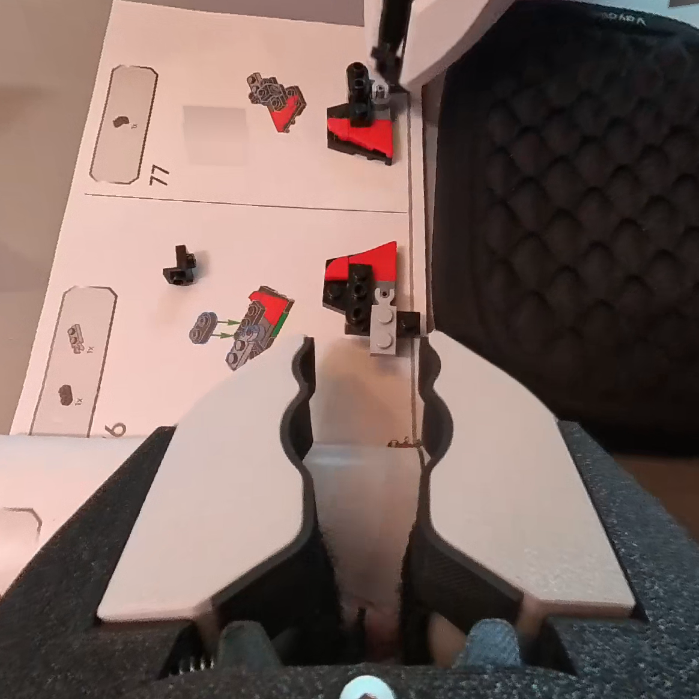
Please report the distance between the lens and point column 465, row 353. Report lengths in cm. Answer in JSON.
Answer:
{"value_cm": 11.4}
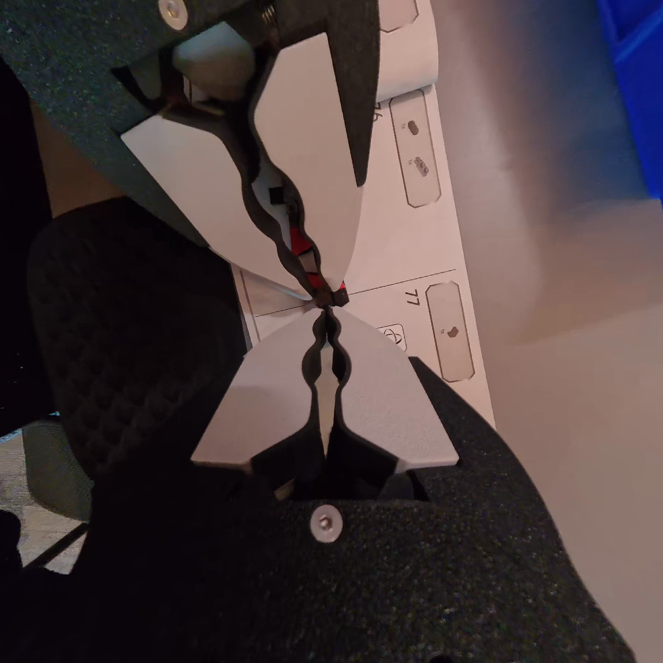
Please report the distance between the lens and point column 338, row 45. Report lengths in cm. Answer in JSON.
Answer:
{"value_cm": 7.3}
